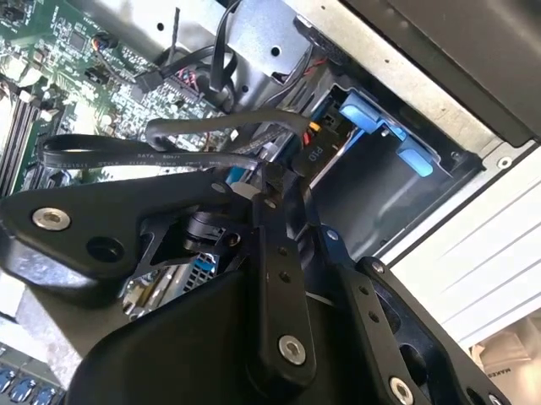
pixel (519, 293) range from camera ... 0.36 m
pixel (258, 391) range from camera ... 0.06 m
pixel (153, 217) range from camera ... 0.09 m
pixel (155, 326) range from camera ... 0.06 m
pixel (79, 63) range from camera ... 0.28 m
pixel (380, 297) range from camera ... 0.10 m
